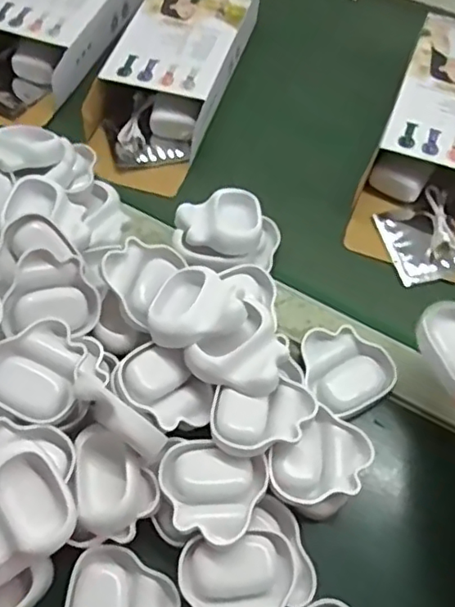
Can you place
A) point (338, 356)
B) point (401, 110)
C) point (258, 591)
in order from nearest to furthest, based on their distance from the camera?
1. point (258, 591)
2. point (338, 356)
3. point (401, 110)

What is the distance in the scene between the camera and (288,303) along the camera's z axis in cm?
44.0

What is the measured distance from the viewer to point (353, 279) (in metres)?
0.54

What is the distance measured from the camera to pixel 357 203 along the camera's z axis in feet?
1.62

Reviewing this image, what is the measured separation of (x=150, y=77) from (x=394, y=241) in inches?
9.63

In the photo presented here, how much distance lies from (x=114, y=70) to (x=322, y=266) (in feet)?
0.82

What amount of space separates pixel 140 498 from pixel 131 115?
13.14 inches

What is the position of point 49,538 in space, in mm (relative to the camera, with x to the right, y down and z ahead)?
(-96, 126, 319)

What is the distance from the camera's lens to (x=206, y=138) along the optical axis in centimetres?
53.0

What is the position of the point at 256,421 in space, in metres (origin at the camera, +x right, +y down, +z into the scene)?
(0.018, 0.072, 0.361)

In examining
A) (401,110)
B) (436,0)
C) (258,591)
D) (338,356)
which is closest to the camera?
(258,591)

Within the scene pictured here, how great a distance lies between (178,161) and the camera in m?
0.51

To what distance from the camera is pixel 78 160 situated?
0.48m

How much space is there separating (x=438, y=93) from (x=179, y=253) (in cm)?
26.3

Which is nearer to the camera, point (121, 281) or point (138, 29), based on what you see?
point (121, 281)

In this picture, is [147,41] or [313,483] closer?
[313,483]

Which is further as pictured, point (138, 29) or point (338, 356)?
point (138, 29)

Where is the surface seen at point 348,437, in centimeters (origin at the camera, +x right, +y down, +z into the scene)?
(7.6, 8.4, 37.5)

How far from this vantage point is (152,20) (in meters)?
0.52

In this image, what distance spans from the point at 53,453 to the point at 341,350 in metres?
0.20

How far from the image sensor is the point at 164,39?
510 mm

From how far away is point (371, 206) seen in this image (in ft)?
1.62
